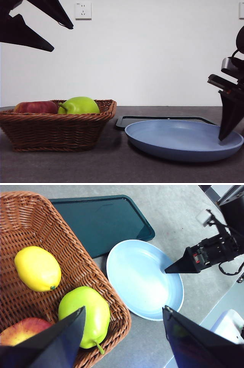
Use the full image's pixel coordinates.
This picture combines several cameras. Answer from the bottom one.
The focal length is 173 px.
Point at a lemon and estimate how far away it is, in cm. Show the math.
Position in the image: (37, 269)
Opposite edges: (23, 247), (52, 290)
Span in the image = sqrt((52 - 23)^2 + (290 - 247)^2) = 52 px
Real span ≈ 7.5 cm
Depth = focal length * real span / span in the image = 173 * 7.5 / 52 = 25.0 cm
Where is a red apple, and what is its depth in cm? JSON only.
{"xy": [21, 331], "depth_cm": 19.0}
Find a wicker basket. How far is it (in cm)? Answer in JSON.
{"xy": [26, 219], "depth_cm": 32.0}
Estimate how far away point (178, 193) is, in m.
0.725
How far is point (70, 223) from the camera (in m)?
0.387
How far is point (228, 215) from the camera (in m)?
0.300
